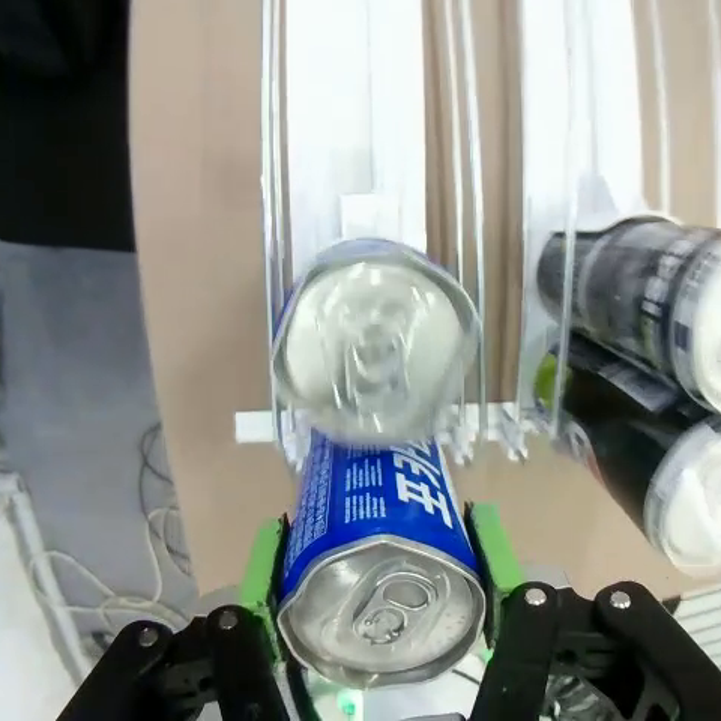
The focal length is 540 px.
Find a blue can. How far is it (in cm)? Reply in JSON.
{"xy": [380, 594], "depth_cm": 11.6}
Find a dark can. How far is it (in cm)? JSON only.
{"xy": [697, 476], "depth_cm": 14.6}
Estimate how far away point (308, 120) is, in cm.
23.9
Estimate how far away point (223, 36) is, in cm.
22.5
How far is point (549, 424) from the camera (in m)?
0.270
